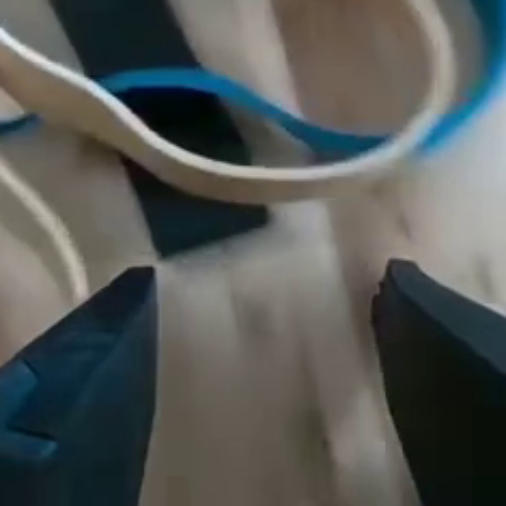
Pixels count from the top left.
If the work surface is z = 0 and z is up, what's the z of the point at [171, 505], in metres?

0.000 m.

